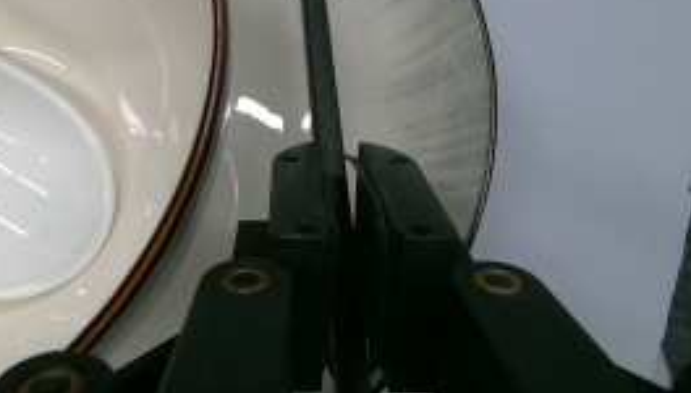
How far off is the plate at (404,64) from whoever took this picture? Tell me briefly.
Somewhere near 13.6 centimetres.

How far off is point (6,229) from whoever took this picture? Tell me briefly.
Somewhere near 10.4 centimetres.

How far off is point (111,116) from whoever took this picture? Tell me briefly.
Somewhere near 11.8 centimetres.

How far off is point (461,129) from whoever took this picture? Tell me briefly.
Somewhere near 12.5 centimetres.

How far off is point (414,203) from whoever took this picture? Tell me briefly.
Somewhere near 8.3 centimetres.

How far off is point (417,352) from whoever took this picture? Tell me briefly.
Somewhere near 8.0 centimetres.

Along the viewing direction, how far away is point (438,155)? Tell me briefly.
Estimated at 12.7 centimetres.

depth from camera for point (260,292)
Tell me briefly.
About 6.8 centimetres.

